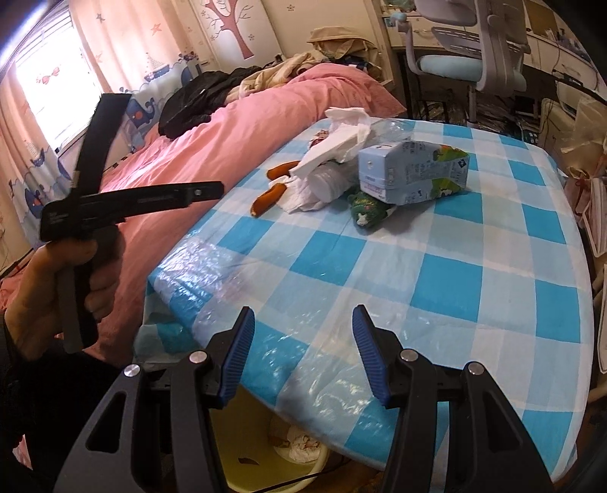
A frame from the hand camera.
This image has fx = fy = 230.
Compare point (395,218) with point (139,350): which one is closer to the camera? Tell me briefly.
Looks like point (395,218).

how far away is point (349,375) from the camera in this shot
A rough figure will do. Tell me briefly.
The depth is 139 millimeters.

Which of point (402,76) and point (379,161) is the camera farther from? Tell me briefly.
Point (402,76) is deeper.

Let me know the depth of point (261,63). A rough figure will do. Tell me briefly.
I'd estimate 1170 millimeters.

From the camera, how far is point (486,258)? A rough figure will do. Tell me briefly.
It's 159 millimeters away.

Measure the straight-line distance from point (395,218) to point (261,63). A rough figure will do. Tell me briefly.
Roughly 1627 millimeters.

